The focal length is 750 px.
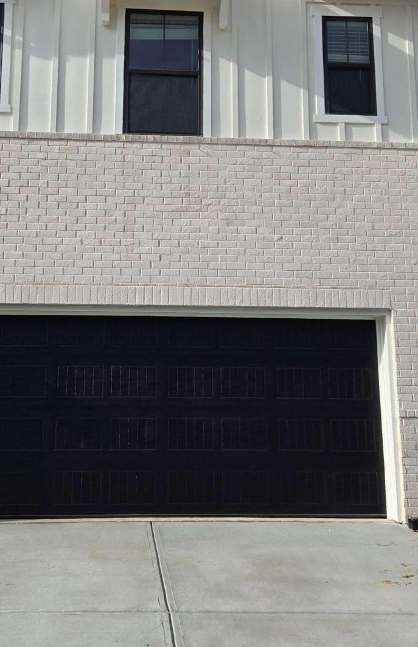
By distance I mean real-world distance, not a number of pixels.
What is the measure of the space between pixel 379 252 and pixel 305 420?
2.20 m

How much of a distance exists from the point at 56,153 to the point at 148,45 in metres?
1.88

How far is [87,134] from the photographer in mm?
8774

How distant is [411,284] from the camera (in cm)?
919

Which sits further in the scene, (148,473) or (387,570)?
(148,473)

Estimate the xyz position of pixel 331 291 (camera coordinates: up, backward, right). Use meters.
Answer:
(0.40, -9.01, 1.44)

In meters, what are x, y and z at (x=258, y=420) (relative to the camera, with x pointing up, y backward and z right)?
(-1.11, -8.93, 0.57)

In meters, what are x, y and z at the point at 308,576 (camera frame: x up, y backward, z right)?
(-2.15, -6.83, 0.84)

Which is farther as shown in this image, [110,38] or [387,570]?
[110,38]

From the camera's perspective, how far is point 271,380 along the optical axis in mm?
9009

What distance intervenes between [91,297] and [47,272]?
23.2 inches

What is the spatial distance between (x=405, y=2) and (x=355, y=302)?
407cm

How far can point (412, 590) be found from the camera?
662cm

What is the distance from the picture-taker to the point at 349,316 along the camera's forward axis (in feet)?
30.0

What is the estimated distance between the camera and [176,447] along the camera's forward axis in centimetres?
878

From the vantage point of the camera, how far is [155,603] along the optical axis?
237 inches

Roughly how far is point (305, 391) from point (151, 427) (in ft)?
6.11

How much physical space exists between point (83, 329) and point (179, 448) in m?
1.75

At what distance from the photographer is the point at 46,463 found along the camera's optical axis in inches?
337

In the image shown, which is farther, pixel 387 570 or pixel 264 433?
pixel 264 433

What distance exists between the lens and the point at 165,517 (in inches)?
344
